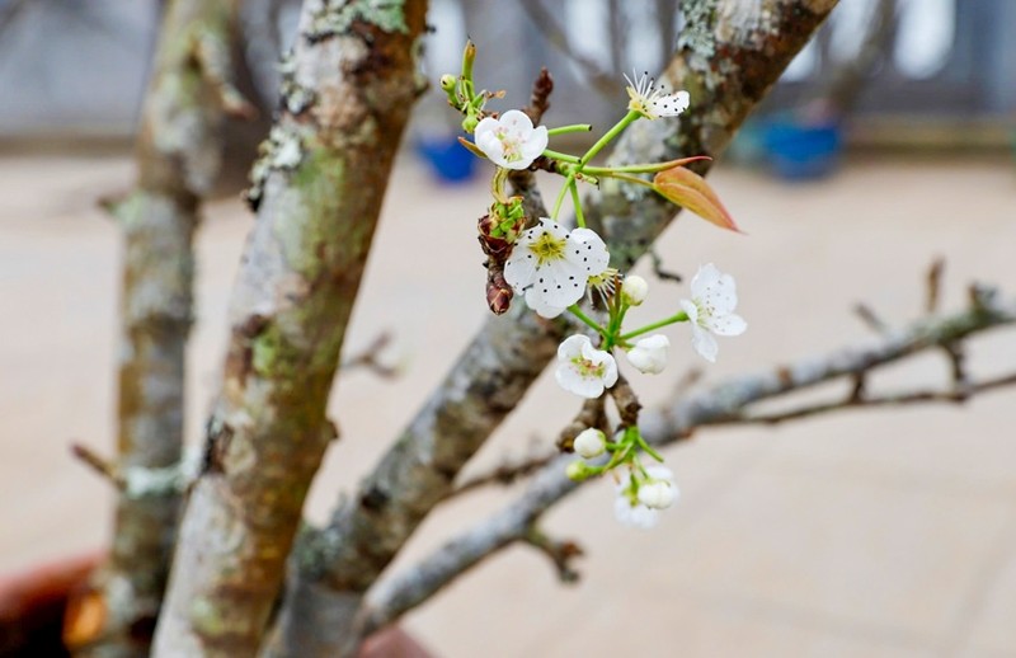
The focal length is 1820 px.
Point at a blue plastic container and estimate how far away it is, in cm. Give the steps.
Position in the image: (803, 147)
Opposite edges: (765, 144), (841, 151)
Apparent size = √((841 - 765)² + (151 - 144)²) = 76 px
Actual size ≈ 19.3 cm
Distance from the camera = focal length × actual size / apparent size = 1820 × 19.3 / 76 = 462.2 cm
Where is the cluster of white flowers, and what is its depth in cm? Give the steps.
Position in the image: (588, 268)
Opposite edges: (527, 116), (653, 523)
Apparent size = √((653 - 527)² + (523 - 116)²) = 426 px
Actual size ≈ 12.4 cm
Distance from the camera = focal length × actual size / apparent size = 1820 × 12.4 / 426 = 53.0 cm
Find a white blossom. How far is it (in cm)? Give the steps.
Position in the image: (554, 266)
Opposite edges: (512, 288), (602, 240)
Apparent size = √((602 - 512)² + (288 - 240)²) = 102 px
Actual size ≈ 2.9 cm
Distance from the camera = focal length × actual size / apparent size = 1820 × 2.9 / 102 = 51.7 cm
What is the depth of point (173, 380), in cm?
116.8
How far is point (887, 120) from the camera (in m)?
5.06
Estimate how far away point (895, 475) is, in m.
2.28
